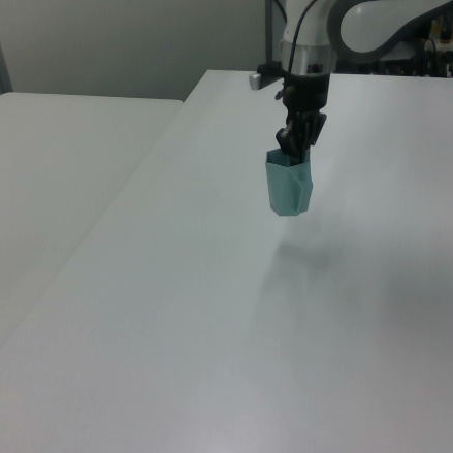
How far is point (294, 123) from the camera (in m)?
1.053
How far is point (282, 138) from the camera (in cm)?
106.3
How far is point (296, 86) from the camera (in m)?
1.035
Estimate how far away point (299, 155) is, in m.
1.112
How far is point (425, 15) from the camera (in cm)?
83.6
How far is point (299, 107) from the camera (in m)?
1.039
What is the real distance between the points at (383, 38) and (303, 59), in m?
0.155
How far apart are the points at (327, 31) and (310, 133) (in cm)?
22.9
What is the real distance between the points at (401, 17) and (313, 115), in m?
0.262
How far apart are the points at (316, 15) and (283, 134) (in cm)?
19.5
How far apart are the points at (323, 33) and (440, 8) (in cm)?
18.5
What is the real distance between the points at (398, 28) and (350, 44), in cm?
6.5
